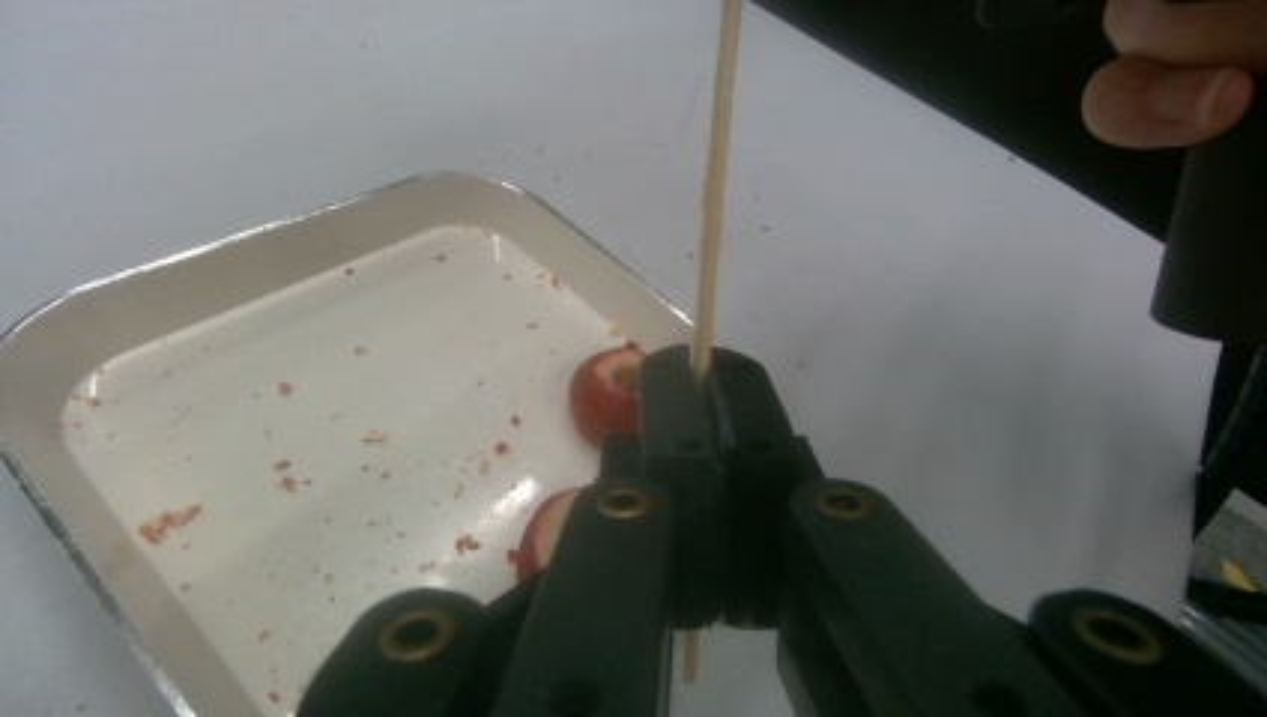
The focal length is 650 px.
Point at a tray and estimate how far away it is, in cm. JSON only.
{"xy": [291, 443], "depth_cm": 15.8}
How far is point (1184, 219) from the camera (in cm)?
11.7
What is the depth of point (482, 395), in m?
0.181
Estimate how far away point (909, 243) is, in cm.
30.4
